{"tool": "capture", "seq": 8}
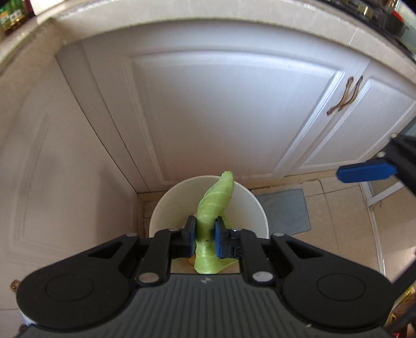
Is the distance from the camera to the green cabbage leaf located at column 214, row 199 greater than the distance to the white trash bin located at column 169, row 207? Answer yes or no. no
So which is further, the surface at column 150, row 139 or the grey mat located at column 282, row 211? the grey mat located at column 282, row 211
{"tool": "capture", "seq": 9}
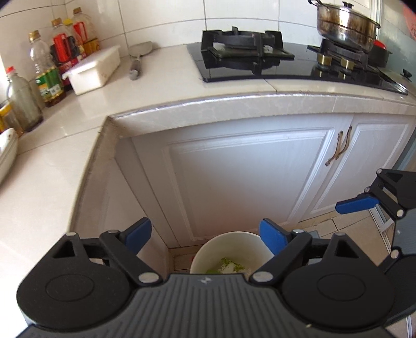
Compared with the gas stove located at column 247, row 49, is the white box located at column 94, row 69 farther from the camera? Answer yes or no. no
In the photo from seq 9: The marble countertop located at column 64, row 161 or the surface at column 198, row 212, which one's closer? the marble countertop located at column 64, row 161
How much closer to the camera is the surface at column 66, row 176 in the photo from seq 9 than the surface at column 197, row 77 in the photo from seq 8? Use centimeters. 12.6cm
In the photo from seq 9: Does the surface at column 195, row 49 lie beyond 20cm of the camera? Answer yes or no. yes
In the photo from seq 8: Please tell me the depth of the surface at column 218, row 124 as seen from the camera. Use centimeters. 46.3cm
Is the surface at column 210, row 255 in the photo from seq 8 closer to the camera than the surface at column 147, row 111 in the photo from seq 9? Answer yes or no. yes
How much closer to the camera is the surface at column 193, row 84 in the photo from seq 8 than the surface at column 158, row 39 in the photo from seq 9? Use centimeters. 28.2cm
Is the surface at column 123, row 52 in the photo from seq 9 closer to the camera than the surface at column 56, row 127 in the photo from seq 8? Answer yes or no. no
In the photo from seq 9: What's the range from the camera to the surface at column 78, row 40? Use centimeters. 42.0cm
